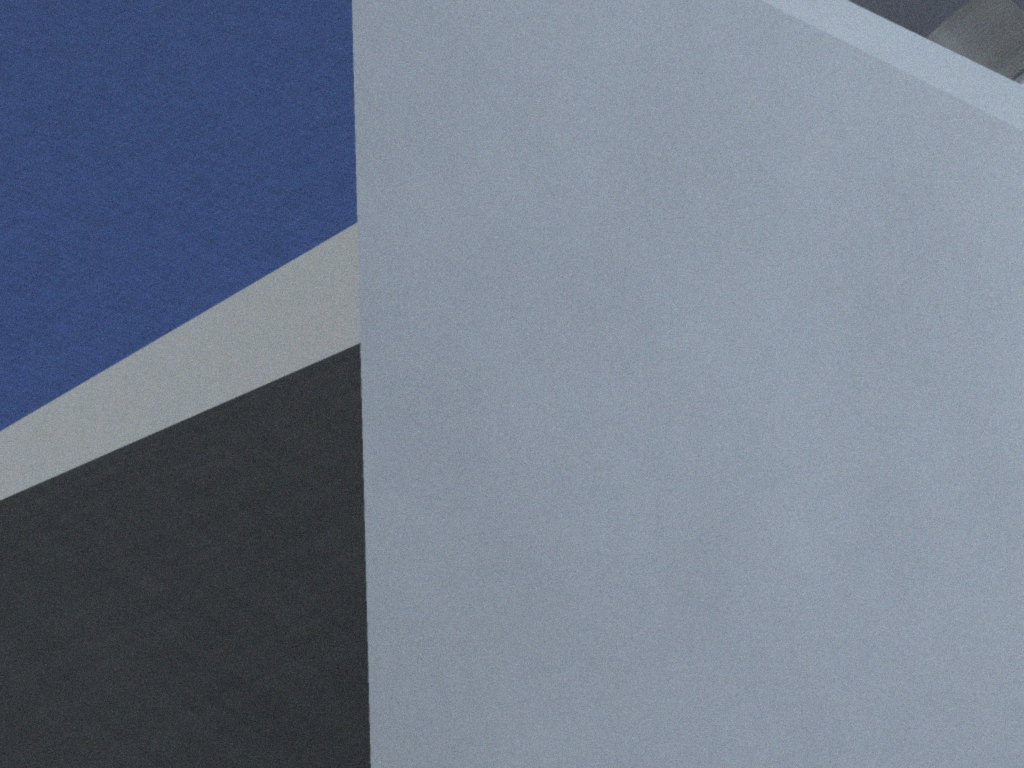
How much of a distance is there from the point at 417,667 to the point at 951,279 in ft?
0.570

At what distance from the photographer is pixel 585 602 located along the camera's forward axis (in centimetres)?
46.9

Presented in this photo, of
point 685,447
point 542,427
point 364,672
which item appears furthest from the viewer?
point 364,672

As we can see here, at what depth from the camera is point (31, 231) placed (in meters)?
2.754

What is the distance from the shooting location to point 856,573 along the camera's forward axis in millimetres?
409

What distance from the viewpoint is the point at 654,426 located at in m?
0.439

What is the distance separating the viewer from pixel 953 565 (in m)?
0.391

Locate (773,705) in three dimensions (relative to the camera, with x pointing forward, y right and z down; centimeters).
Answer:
(43.5, 3.7, 4.6)

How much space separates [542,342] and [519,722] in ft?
0.241

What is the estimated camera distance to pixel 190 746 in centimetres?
61.7

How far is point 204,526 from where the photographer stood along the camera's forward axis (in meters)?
0.688

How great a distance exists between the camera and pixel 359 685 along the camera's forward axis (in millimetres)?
636

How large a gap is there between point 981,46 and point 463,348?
3.67 inches

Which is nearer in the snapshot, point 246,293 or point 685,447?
point 685,447

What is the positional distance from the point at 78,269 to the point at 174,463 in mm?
2006

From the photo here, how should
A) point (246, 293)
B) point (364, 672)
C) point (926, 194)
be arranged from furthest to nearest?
point (246, 293) → point (364, 672) → point (926, 194)

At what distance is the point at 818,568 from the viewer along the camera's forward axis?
416 millimetres

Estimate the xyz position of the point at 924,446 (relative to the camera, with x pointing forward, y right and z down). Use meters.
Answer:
(0.389, 0.052, 0.008)

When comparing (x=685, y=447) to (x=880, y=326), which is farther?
(x=685, y=447)

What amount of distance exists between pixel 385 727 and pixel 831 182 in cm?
18.4

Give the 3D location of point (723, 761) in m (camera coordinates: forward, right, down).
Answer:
(0.450, 0.031, 0.055)

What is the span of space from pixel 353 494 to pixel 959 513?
0.327 meters

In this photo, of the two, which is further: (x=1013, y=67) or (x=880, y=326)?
(x=1013, y=67)
